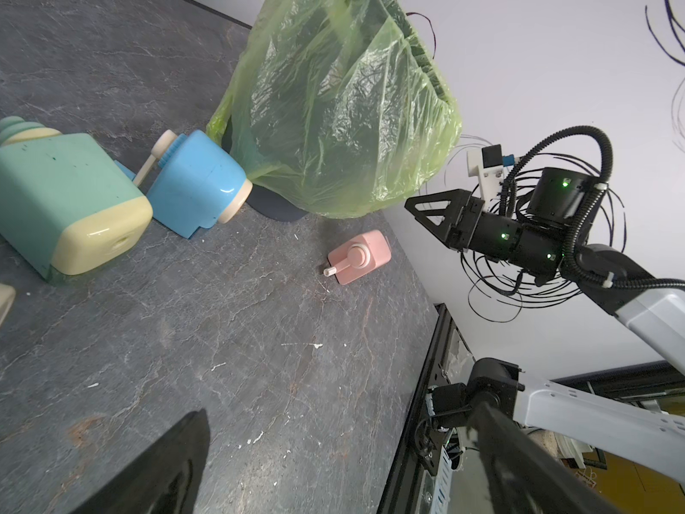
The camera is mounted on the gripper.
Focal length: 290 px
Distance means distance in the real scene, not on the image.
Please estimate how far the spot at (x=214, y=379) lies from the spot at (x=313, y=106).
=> Around 23.8 centimeters
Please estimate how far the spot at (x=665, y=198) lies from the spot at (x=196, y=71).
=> Around 81.9 centimeters
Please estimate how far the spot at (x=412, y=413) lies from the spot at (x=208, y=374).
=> Around 34.5 centimeters
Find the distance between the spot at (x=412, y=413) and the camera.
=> Around 46.8 centimeters
